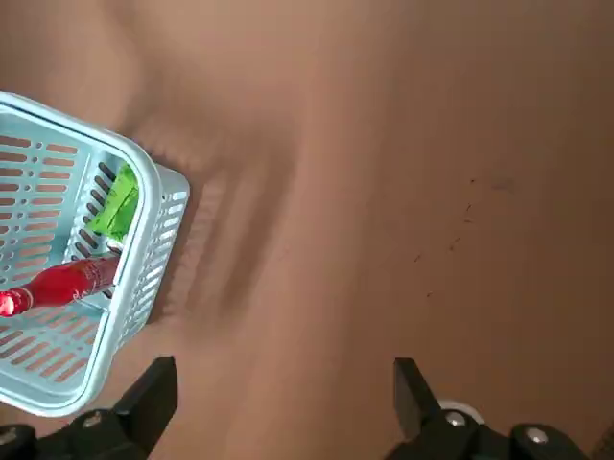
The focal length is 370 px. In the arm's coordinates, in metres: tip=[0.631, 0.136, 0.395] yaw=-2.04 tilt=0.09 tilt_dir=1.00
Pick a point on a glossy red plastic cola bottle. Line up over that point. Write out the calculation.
Glossy red plastic cola bottle: at (64, 283)
Going straight down, the gripper lands at: (326, 240)
Error right in the image ≈ -0.311 m
Error up in the image ≈ -0.038 m
Image right, in the arm's axes = (cos(yaw), sin(yaw)) = (cos(-2.04), sin(-2.04)) = (-0.452, -0.892)
Image up, in the arm's axes = (-sin(yaw), cos(yaw)) = (0.892, -0.452)
Move = error right × image right + error up × image up = -0.311 × (-0.452, -0.892) + (-0.038) × (0.892, -0.452) = (0.107, 0.295) m
New position = tip + move = (0.631, 0.136) + (0.107, 0.295) = (0.738, 0.431) m
Length of the move = √(0.107² + 0.295²) = 0.314 m
Lined up before moving (within 0.02 m)? 0.314 ≥ 0.02, so no
